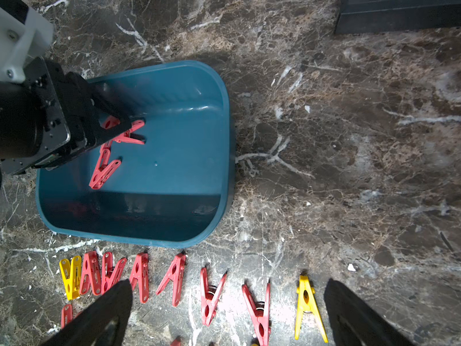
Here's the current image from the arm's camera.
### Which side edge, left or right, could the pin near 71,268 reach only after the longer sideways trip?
right

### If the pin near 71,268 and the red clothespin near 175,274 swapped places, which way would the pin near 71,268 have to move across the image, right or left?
right

